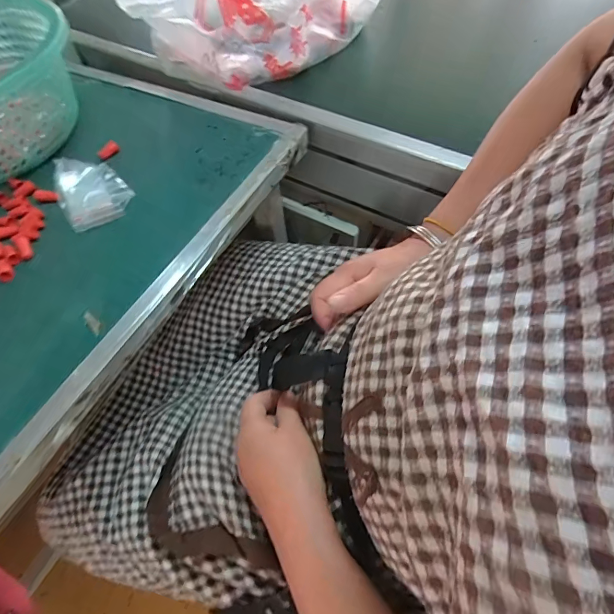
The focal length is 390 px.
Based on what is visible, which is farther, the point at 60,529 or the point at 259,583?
the point at 60,529

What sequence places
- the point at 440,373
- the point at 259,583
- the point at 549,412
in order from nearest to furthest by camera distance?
1. the point at 549,412
2. the point at 440,373
3. the point at 259,583

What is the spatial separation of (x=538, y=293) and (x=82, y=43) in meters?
0.737

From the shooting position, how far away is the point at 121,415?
514 millimetres

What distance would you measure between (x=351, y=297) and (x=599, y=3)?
6.709ft

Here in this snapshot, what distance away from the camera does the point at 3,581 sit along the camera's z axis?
75.2 centimetres

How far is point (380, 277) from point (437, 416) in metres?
0.172

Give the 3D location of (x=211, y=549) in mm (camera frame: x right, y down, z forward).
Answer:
(-80, 202, 328)

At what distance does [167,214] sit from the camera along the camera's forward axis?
1.343ft

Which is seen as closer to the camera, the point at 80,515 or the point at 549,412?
the point at 549,412

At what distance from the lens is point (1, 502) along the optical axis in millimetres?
271

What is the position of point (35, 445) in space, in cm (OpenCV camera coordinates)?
(-19.9, 10.2, 29.0)

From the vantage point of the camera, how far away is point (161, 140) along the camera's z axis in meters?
0.474

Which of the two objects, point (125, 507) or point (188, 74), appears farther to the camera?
point (188, 74)

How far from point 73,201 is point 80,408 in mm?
232

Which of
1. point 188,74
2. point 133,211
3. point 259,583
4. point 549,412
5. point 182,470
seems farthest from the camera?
point 188,74

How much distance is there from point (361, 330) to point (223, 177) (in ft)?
0.822

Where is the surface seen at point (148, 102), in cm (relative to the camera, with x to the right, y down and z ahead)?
(-20.8, -26.9, 51.9)

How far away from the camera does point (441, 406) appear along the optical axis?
176mm

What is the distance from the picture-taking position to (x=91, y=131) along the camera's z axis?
18.77 inches

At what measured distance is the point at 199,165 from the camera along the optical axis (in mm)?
446

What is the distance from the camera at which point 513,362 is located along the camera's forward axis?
14.7 centimetres

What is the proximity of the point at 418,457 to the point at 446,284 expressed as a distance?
0.274 ft
